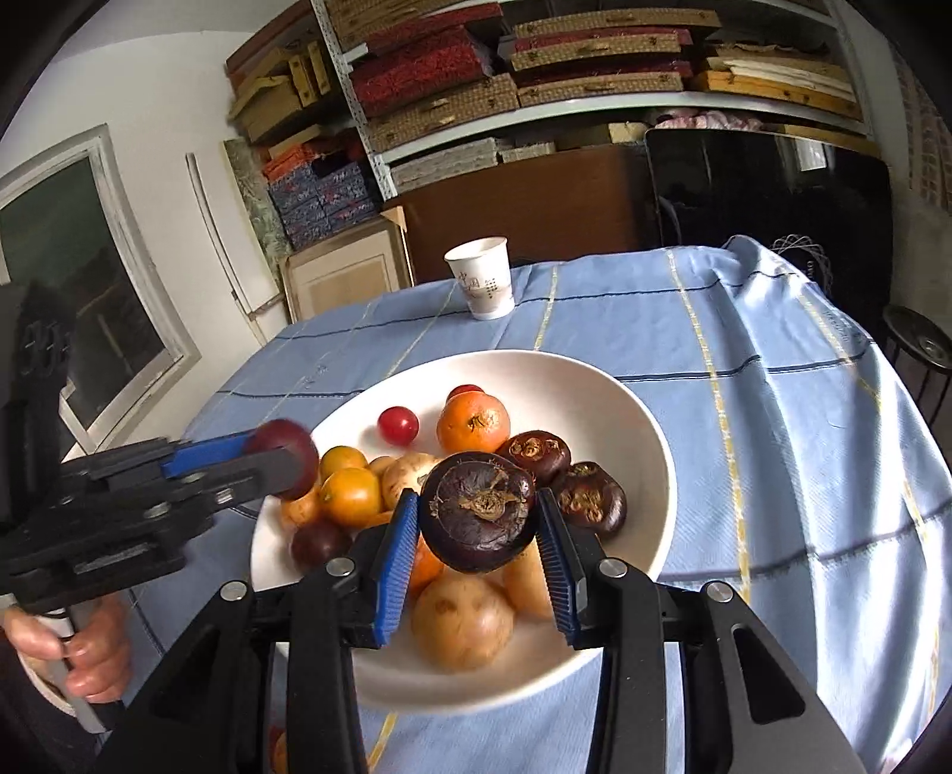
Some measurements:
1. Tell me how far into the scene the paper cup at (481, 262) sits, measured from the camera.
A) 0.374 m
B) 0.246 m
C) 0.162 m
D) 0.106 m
A)
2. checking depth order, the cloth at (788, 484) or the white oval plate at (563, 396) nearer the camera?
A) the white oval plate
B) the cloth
B)
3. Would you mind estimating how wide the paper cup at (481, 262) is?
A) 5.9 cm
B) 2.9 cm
A)
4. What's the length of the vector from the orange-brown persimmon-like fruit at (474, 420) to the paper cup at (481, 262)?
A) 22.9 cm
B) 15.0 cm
A)
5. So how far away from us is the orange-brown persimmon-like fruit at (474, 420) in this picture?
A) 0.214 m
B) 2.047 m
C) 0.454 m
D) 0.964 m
A)
